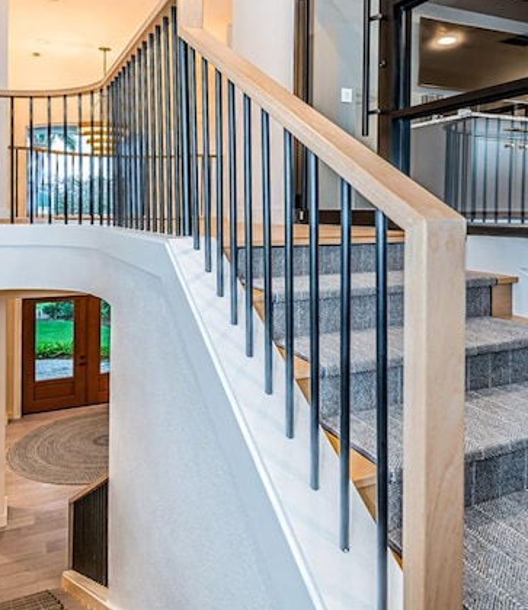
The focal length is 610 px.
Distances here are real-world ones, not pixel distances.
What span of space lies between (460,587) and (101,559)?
4395 millimetres

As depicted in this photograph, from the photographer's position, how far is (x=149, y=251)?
2.59 meters

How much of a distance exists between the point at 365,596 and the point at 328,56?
3.48 meters

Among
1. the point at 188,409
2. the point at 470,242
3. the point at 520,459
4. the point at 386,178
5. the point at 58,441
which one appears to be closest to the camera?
the point at 386,178

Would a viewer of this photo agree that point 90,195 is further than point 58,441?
No

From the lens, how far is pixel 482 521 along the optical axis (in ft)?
5.31

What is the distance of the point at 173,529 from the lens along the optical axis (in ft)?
8.01

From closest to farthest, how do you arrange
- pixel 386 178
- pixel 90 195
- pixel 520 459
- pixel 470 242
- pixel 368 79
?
1. pixel 386 178
2. pixel 520 459
3. pixel 470 242
4. pixel 368 79
5. pixel 90 195

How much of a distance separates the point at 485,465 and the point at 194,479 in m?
0.99

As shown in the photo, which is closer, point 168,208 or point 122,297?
point 168,208

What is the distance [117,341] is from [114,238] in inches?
21.9

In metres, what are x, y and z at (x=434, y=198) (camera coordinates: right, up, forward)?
(0.31, 0.19, 1.08)

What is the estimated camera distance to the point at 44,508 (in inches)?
279

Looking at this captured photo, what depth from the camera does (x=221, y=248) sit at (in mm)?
2035

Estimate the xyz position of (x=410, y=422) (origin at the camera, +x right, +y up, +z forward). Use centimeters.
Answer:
(25, -20, 104)

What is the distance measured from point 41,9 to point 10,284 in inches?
174

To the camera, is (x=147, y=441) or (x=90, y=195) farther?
(x=90, y=195)

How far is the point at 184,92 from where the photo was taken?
7.69ft

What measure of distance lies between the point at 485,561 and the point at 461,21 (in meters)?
2.77

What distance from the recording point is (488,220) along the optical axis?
9.94ft

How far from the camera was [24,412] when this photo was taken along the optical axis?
10146 millimetres

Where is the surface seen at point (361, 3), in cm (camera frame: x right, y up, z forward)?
(60, 184, 356)

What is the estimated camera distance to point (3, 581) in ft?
18.6
